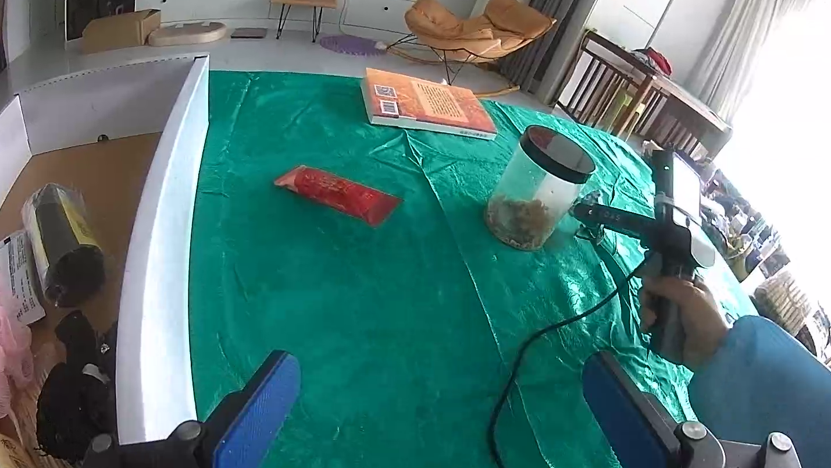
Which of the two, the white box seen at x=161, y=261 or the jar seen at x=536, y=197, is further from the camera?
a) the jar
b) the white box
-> a
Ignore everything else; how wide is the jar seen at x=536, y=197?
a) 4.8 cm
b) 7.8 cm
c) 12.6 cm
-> b
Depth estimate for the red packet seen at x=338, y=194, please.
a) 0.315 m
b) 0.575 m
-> a
